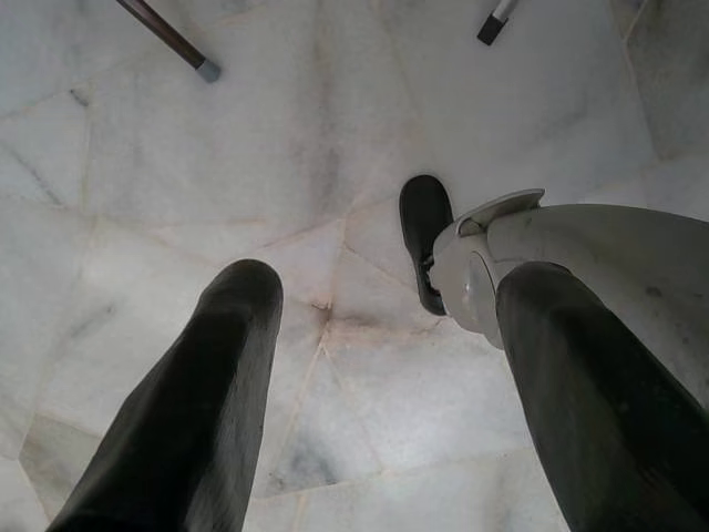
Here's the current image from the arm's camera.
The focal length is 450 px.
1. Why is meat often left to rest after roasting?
To help it keep its juices
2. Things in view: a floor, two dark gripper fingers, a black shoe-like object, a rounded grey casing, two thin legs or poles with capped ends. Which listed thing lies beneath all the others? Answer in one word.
Floor
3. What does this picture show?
It shows a downward view past two dark gripper fingers to a pale stone floor, with a rounded grey casing, a black shoe-like object and two thin pole ends.
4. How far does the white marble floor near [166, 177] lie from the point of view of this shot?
23.9 inches or so.
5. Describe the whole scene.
The camera looks down at a pale, veined stone floor, with two dark gripper fingers reaching in from the bottom. On the right, a rounded grey casing sits beside a black object shaped like a shoe or foot. At the top, the ends of two thin poles or legs with darker tips come into view.
